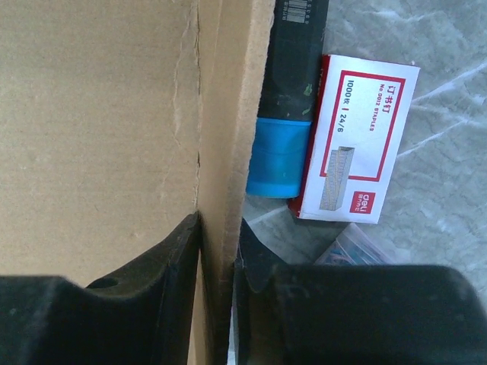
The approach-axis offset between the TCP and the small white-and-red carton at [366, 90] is 1.1 in.
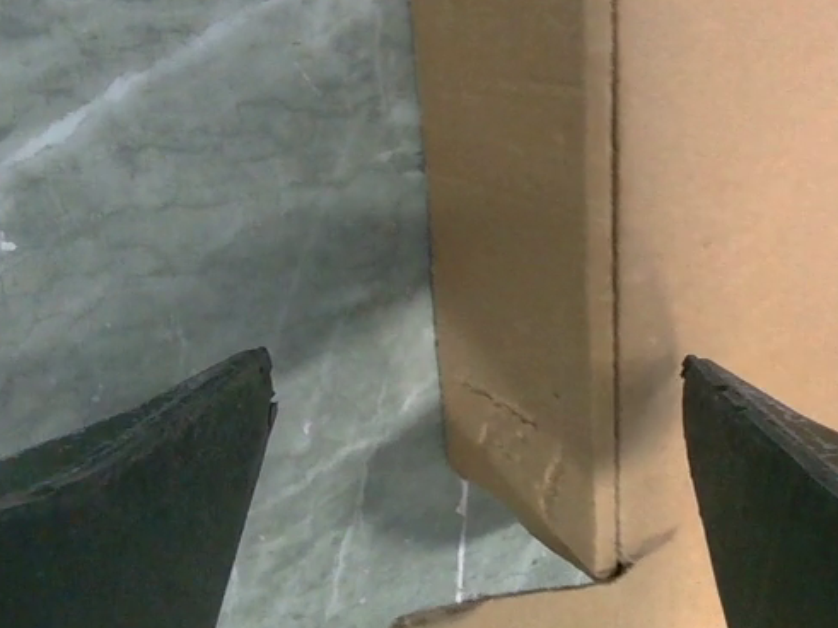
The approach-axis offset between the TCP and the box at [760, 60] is 1.9 in.
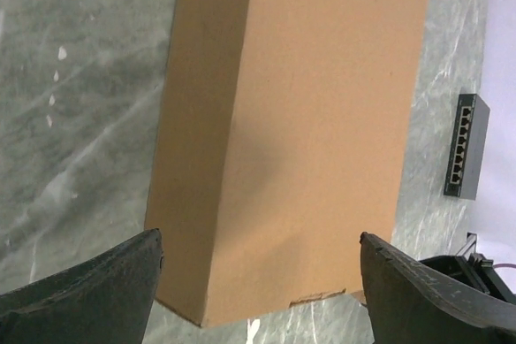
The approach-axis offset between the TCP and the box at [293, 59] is 3.5 in.
